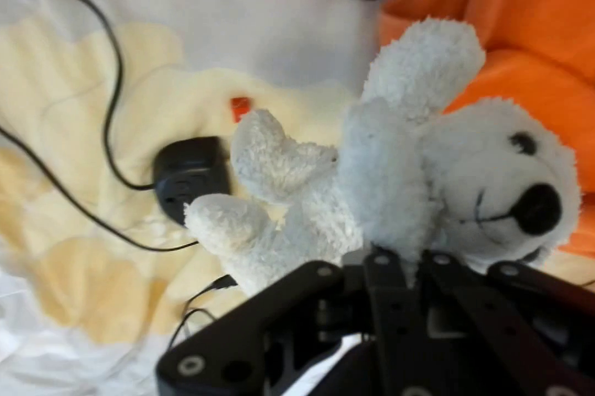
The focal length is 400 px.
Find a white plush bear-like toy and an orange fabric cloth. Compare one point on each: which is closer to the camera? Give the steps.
White plush bear-like toy: at (454, 182), depth ≈ 15.5 cm
Orange fabric cloth: at (574, 62), depth ≈ 31.4 cm
Depths: 15.5 < 31.4
Answer: white plush bear-like toy
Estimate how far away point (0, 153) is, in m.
0.353
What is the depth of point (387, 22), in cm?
30.0
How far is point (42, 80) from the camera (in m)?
0.318
